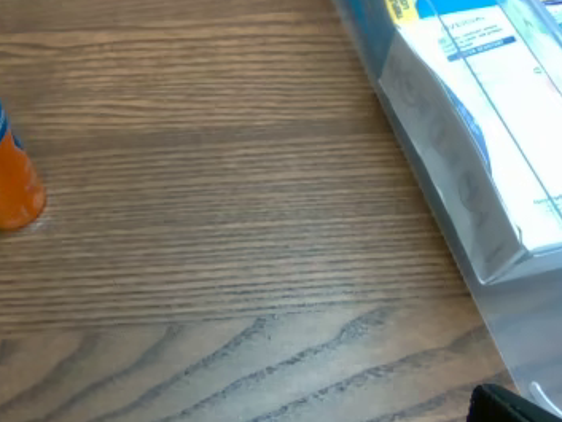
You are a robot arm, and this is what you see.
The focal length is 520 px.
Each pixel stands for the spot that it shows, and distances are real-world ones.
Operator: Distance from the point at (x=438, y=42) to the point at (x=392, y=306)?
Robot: 106 mm.
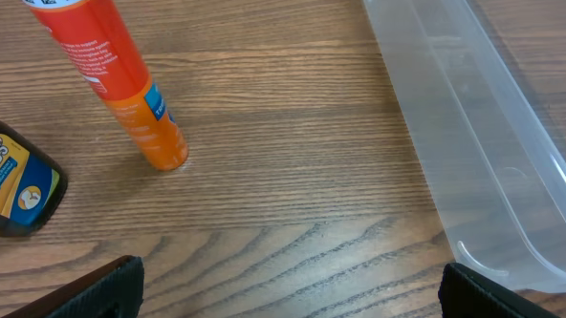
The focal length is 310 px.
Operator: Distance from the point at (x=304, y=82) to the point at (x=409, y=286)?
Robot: 165 mm.
